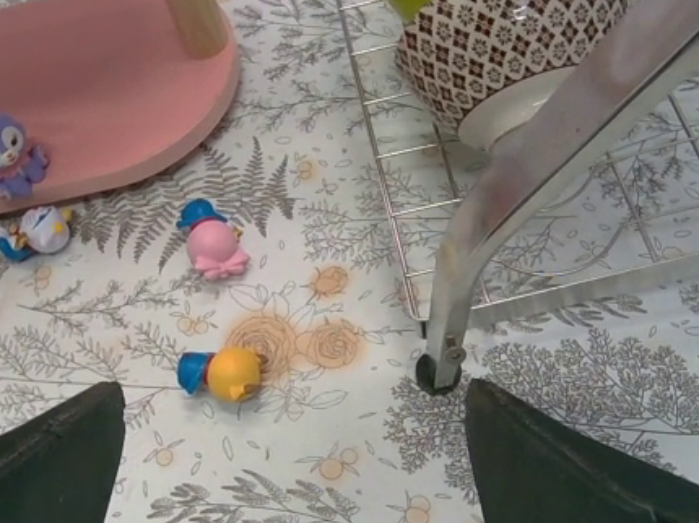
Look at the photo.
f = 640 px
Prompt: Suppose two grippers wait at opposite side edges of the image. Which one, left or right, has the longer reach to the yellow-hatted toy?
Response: right

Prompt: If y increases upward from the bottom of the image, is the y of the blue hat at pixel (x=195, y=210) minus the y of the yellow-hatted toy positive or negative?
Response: positive

